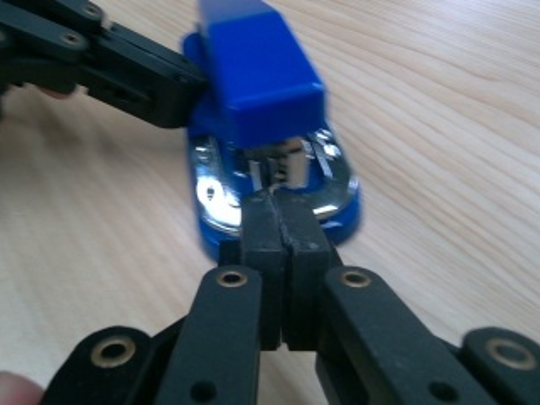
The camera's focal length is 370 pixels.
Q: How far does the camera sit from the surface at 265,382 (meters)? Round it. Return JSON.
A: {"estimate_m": 0.10}
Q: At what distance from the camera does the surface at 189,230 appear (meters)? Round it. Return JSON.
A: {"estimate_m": 0.13}
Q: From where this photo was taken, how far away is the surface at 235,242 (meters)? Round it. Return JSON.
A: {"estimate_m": 0.09}
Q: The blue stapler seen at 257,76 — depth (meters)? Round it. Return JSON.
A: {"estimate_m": 0.10}
